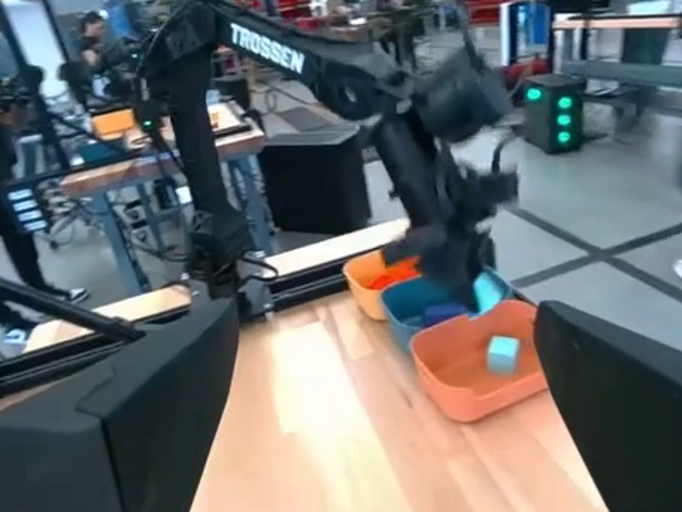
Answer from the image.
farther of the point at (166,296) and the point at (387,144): point at (166,296)
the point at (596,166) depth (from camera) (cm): 319.5
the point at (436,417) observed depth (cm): 51.7
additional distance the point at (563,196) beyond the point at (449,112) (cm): 242.2
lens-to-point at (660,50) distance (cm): 325.8
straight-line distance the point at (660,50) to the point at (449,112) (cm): 373.0
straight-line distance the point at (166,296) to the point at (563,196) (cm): 264.6
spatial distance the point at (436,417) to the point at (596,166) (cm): 321.2
